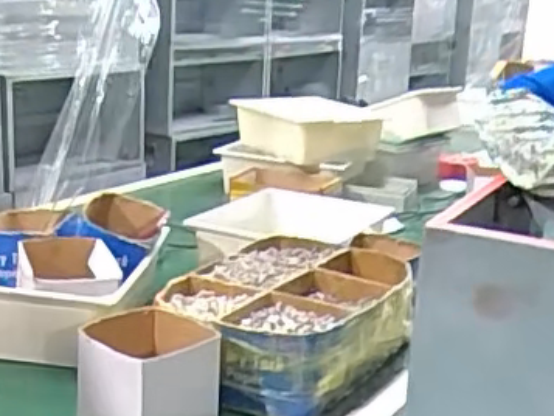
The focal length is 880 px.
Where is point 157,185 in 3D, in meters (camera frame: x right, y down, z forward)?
(-0.309, -0.056, 2.246)

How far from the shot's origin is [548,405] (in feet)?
2.926

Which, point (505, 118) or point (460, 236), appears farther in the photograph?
point (505, 118)

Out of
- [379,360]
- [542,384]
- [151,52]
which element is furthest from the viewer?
[151,52]

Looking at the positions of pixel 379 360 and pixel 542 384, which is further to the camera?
pixel 379 360

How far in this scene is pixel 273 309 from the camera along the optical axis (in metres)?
1.165

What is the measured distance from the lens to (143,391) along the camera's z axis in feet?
3.298

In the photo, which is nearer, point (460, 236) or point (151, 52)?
point (460, 236)

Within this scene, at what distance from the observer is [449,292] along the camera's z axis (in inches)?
35.55

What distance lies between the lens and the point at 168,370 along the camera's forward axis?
3.311ft

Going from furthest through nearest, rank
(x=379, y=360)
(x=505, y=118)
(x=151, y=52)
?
1. (x=151, y=52)
2. (x=379, y=360)
3. (x=505, y=118)

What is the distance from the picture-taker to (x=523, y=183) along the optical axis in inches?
44.44

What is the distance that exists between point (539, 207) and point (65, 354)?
0.664 m

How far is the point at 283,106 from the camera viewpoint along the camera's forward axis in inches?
90.31

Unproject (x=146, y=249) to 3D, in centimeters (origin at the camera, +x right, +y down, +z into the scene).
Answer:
(-19.8, 6.3, 131.8)

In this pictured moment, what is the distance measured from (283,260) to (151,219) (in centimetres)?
22.4

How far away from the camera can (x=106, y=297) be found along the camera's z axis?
118.6 centimetres

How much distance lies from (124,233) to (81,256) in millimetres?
89

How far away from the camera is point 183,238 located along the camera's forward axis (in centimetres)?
177.7

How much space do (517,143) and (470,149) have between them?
1.491 metres

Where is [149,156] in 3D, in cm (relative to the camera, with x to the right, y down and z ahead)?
(-41.0, -16.5, 280.3)

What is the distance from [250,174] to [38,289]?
1.056 m

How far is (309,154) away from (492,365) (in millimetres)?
1211
